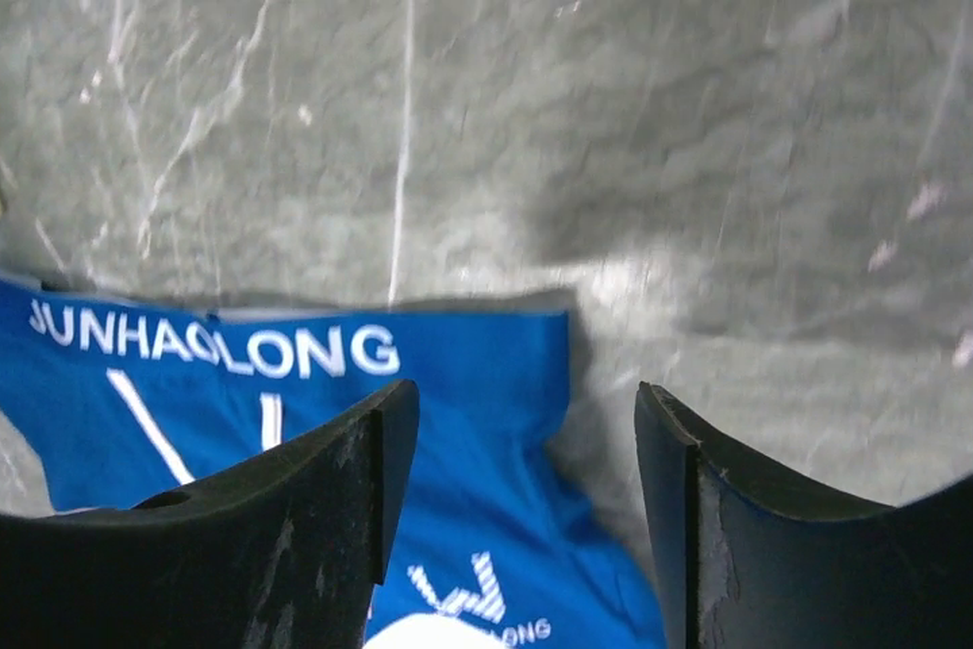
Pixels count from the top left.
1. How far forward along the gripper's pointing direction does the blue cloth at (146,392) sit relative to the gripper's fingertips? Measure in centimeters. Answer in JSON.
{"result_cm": 6.0}
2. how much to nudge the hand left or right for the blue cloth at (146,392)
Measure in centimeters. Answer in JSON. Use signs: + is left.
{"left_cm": 17.4}
